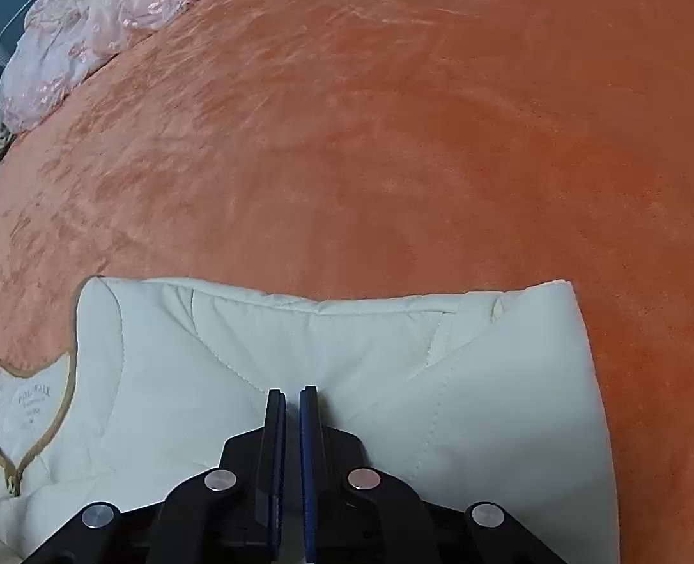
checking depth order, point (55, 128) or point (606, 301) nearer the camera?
Point (606, 301).

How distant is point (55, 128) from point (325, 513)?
About 82.4 centimeters.

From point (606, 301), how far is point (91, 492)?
About 21.2 centimeters.

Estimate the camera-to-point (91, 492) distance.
About 12.5 centimeters.

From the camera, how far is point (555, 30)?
About 19.2 centimeters.

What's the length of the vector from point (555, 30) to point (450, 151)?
About 14.2 centimeters.

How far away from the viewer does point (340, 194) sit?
About 17.7 centimeters.

